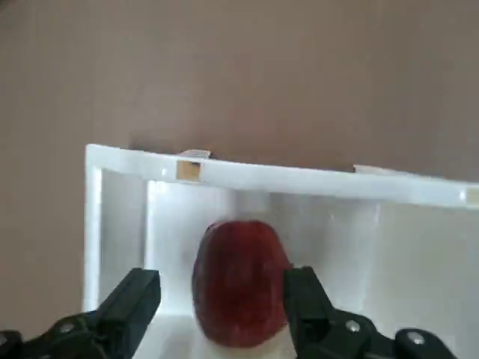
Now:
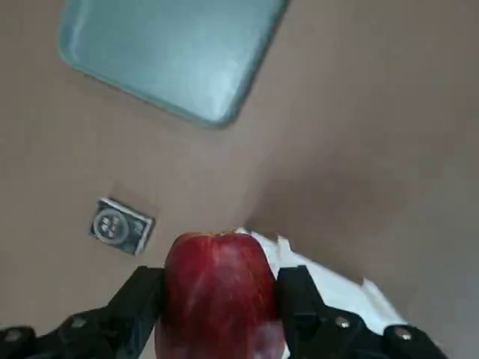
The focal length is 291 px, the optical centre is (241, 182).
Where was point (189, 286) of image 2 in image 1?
moved
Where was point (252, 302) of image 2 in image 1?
moved
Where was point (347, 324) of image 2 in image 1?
on the gripper
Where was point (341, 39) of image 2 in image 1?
out of view
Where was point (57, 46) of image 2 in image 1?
out of view
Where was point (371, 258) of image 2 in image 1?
[350, 126]
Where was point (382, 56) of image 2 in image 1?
out of view
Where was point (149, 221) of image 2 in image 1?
out of view
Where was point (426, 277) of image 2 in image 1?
[441, 122]
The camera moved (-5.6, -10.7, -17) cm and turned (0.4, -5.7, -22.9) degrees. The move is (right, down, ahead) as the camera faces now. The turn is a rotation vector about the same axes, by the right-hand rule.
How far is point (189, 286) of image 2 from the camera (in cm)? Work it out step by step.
In image 1: it moved, so can't triangulate
Depth by eye ≈ 12.1 cm
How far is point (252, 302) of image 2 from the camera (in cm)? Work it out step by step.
In image 1: it moved, so can't triangulate
Depth by eye ≈ 12.2 cm
